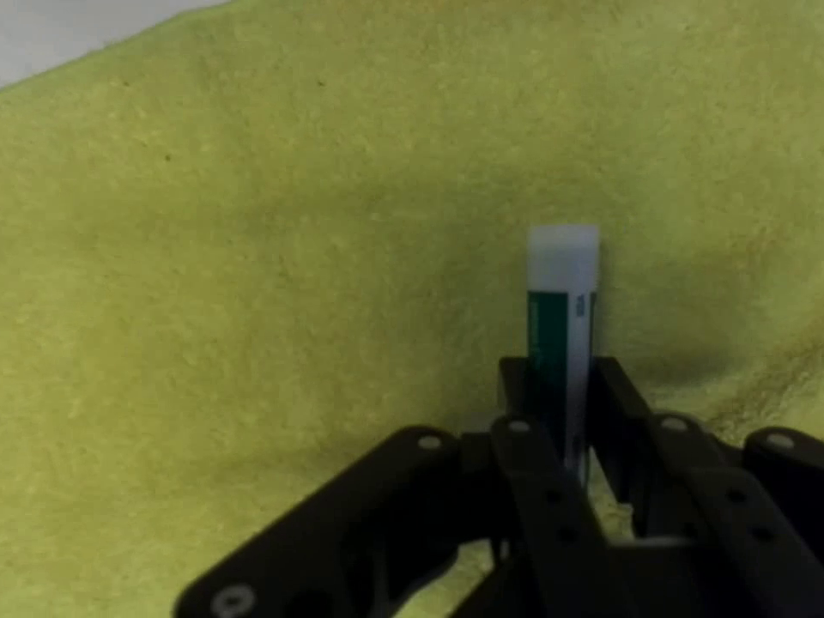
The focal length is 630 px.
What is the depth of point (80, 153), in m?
0.19
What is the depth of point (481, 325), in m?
0.19
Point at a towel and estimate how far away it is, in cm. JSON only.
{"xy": [227, 211], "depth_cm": 19.1}
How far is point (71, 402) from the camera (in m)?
0.20
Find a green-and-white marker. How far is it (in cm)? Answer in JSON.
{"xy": [564, 245], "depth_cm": 15.6}
